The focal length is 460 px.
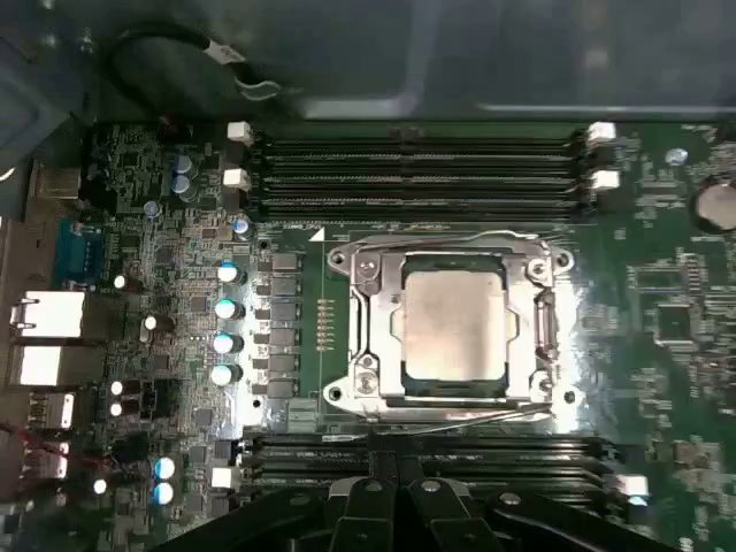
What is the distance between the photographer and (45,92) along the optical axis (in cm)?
14.5

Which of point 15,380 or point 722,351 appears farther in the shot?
point 722,351

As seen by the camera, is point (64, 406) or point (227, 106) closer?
point (64, 406)

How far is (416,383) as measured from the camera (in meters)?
0.182

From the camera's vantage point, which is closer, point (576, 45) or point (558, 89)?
point (576, 45)

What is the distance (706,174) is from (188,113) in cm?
23.1

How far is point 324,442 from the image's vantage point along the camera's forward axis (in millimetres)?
183

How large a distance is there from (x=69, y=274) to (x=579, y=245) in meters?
0.216

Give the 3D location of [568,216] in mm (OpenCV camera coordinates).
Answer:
(86, -28, 195)

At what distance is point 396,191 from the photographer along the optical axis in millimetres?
197

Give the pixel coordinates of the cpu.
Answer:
(451,326)

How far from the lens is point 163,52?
0.528ft

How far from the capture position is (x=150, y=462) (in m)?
0.184

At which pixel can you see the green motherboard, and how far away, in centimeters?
[656,299], 19.0 centimeters

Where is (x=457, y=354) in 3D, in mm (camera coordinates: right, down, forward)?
(35, 29, 181)

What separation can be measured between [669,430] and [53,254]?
26.2 centimetres

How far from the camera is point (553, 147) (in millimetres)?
198

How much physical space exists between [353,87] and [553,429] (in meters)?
0.162

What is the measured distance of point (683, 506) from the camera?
178mm
